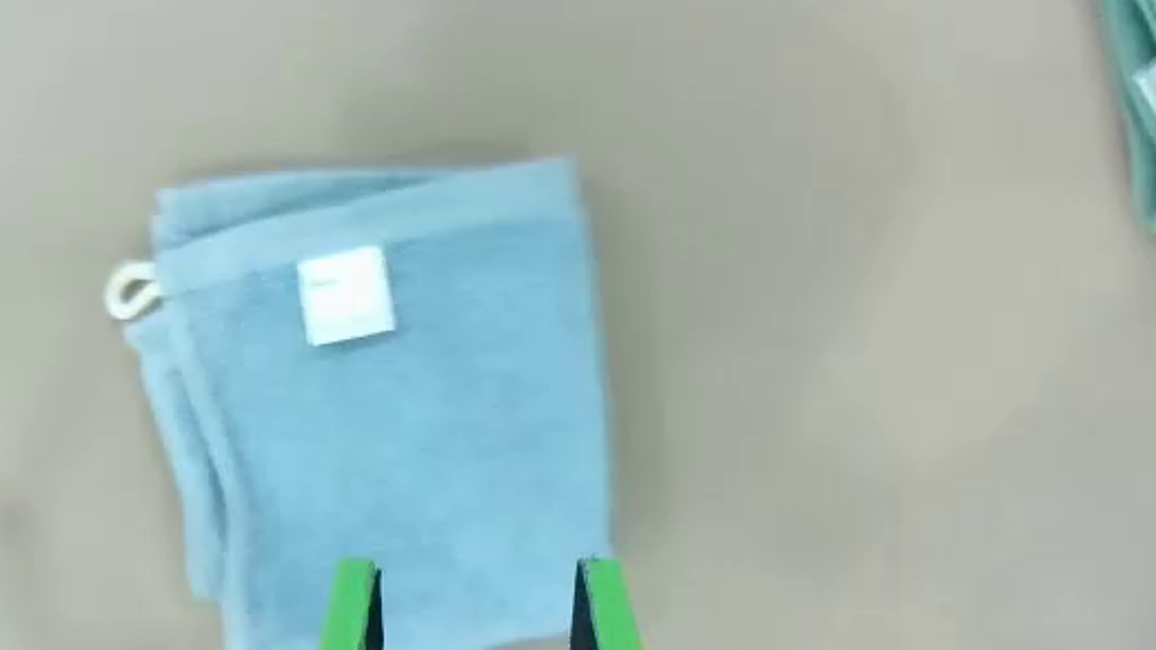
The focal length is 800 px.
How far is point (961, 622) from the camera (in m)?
0.333
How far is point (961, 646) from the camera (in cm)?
33.5
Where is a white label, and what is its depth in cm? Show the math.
Pixel: (349, 298)
Opposite edges: (300, 304), (389, 287)
Size in the image = √((389 - 300)² + (304 - 287)²) = 91 px
Physical size ≈ 3.5 cm
Depth = focal length · physical size / size in the image = 800 · 3.5 / 91 = 30.8 cm
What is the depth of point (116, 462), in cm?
32.7
